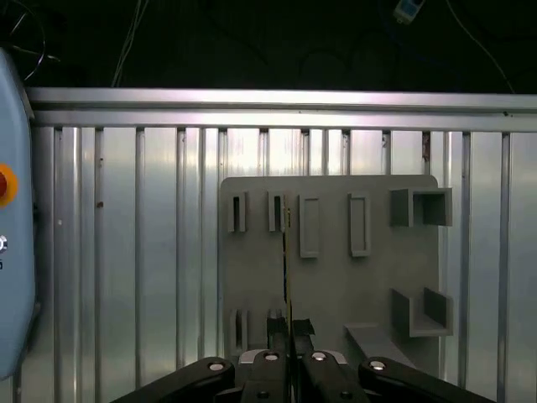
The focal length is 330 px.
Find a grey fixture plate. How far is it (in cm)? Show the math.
Pixel: (335, 277)
Edges: (220, 274), (437, 274)
Size in pixels = 437 − 220 = 217 px
Physical size ≈ 20.9 cm
Depth = focal length × physical size / size in pixels = 330 × 20.9 / 217 = 31.8 cm
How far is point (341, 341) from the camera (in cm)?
31.8
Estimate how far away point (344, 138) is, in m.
0.328
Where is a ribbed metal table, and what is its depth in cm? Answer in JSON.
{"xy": [126, 252], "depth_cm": 32.2}
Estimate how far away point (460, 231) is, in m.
0.326
